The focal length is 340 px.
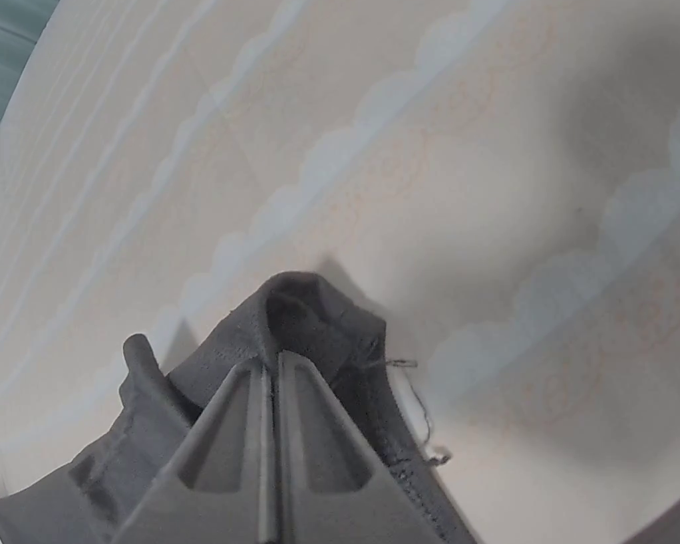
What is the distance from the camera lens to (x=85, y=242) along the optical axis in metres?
0.222

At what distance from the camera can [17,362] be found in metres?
0.309

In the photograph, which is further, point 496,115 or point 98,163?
point 98,163

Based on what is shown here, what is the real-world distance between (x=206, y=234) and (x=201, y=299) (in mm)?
30

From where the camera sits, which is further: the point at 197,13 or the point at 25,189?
the point at 25,189

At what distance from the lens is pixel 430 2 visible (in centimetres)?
10.2

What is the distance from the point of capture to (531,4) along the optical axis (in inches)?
3.38

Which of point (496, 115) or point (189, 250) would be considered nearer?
point (496, 115)

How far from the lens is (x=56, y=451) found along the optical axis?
9.18 inches

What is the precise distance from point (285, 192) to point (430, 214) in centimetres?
5.6

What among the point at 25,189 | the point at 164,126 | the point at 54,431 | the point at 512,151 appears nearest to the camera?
the point at 512,151

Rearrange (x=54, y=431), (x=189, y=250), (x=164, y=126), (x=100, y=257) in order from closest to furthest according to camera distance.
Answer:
(x=189, y=250) → (x=164, y=126) → (x=100, y=257) → (x=54, y=431)

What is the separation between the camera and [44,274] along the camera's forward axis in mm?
272

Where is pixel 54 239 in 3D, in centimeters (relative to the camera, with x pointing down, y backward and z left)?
(-1.8, -26.4, 27.2)

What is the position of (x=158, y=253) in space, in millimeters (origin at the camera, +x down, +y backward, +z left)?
(-7, -169, 96)

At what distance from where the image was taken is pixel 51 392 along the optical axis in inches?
9.53

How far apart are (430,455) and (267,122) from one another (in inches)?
5.40

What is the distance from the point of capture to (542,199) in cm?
9.0

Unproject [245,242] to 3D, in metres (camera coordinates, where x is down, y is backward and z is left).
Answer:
(-0.011, -0.139, 0.039)

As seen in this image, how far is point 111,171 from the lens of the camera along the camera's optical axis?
21.0cm

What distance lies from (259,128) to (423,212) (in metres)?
0.082

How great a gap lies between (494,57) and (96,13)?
1.747 feet

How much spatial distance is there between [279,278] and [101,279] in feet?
0.563
